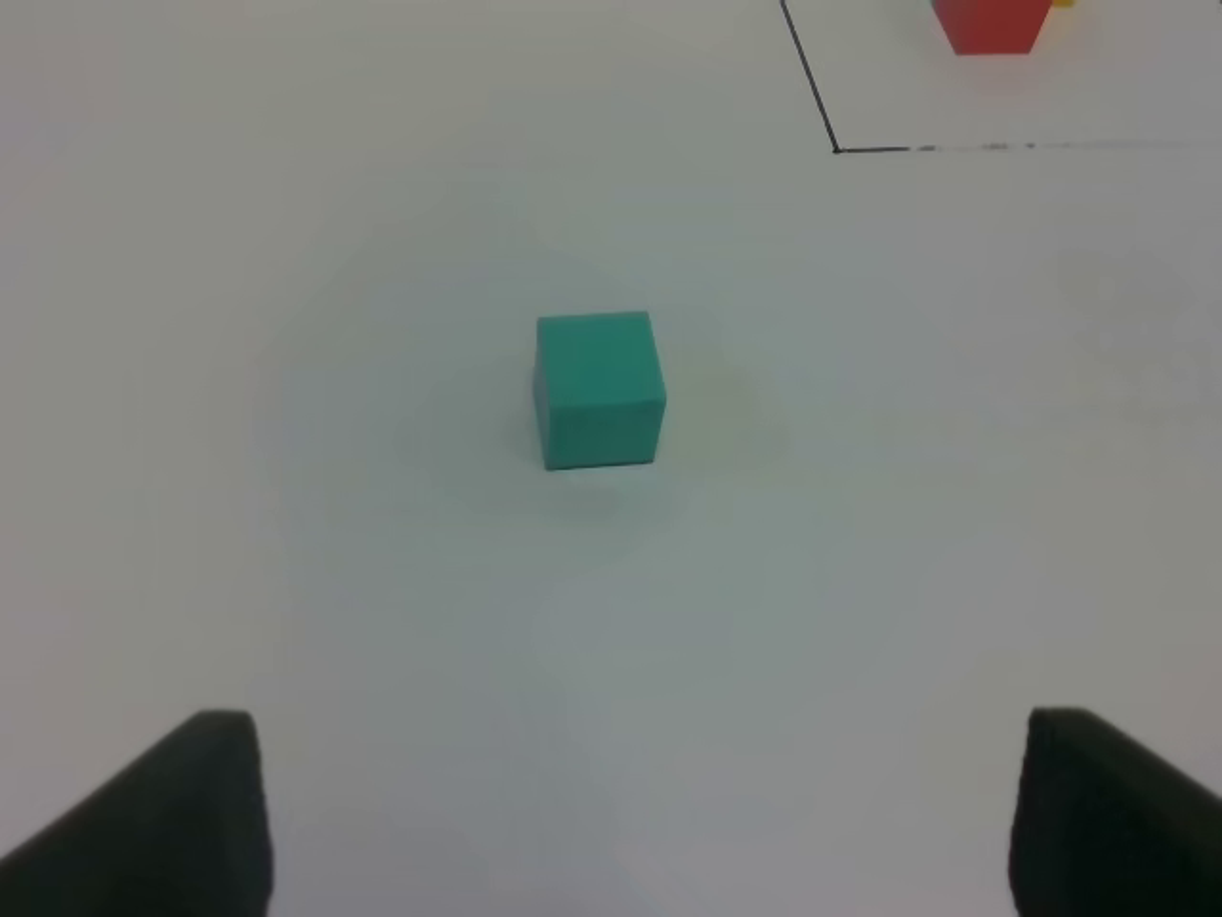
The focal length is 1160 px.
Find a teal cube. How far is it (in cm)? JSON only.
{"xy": [600, 390], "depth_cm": 34.2}
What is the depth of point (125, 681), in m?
0.316
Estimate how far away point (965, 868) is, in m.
0.302
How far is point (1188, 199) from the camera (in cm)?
45.0
